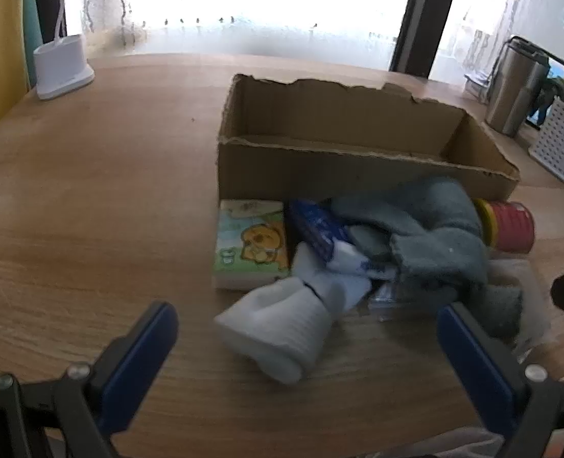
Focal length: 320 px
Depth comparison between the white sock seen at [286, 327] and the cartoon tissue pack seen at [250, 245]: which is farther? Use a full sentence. Of the white sock seen at [286, 327] and the cartoon tissue pack seen at [250, 245], the one sitting further away is the cartoon tissue pack.
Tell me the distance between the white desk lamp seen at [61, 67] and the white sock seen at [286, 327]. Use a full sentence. The straight-line distance between the white desk lamp seen at [61, 67] and the white sock seen at [286, 327] is 0.512 m.
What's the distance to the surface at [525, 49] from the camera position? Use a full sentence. From the lens, the surface at [525, 49] is about 0.331 m away.
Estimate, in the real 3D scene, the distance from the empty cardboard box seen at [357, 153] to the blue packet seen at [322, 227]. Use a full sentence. Measured point to point, the empty cardboard box seen at [357, 153] and the blue packet seen at [322, 227] are 0.055 m apart.
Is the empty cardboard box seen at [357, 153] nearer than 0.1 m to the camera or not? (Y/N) N.
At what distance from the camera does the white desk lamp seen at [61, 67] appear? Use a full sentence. Measured from the camera, the white desk lamp seen at [61, 67] is 0.359 m away.
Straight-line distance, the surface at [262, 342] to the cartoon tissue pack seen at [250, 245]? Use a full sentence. The estimated distance from the cartoon tissue pack seen at [250, 245] to the surface at [262, 342] is 0.067 m.
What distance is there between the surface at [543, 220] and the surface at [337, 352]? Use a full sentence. A string stretched from the surface at [543, 220] to the surface at [337, 352] would measure 0.320 m.
